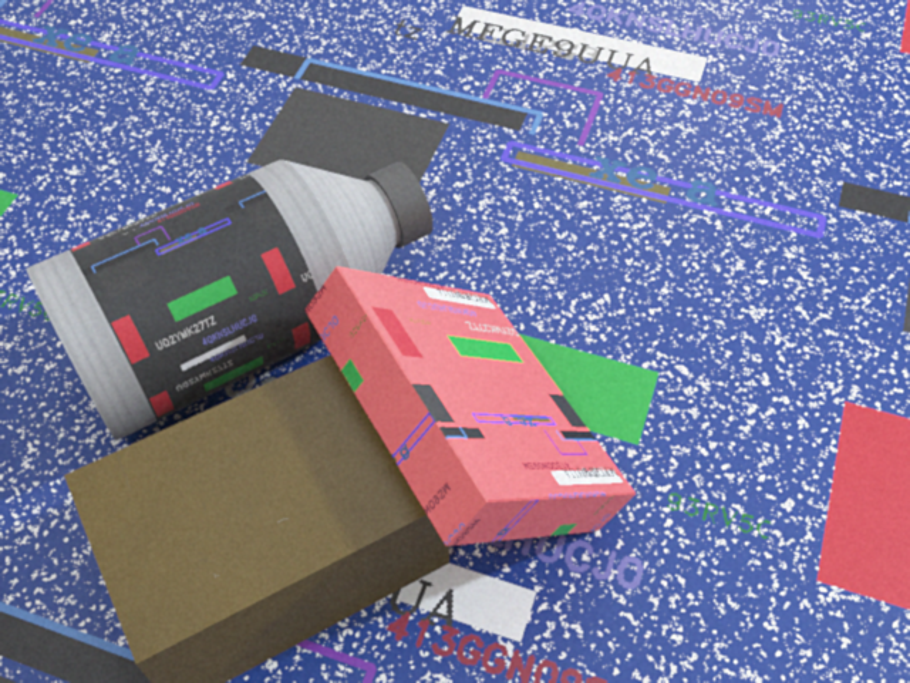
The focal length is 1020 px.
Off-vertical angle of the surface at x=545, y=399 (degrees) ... 48°
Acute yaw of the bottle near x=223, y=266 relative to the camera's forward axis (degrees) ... 59°
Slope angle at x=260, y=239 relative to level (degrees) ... 24°
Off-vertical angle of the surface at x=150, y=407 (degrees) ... 5°
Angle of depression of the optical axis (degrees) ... 55°
